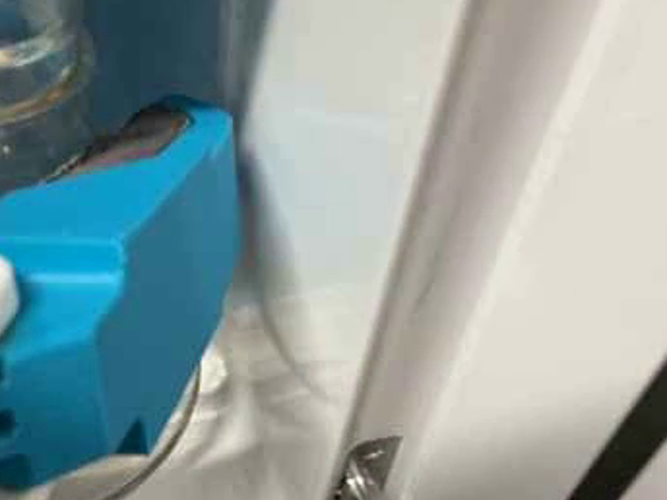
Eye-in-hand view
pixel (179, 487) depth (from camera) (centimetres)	21
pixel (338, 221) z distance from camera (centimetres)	15
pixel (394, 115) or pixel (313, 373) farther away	pixel (313, 373)
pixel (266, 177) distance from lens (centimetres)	18
